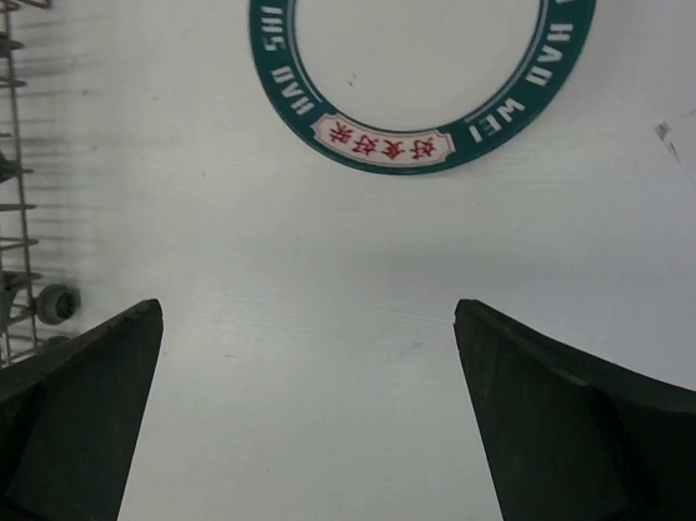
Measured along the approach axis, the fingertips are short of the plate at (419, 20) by 0.234m.
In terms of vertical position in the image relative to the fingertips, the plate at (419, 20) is further up.
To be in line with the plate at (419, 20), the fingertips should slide 0.074m to the right.
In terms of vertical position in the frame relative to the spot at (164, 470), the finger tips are further up.
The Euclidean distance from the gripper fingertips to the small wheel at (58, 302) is 0.348m.
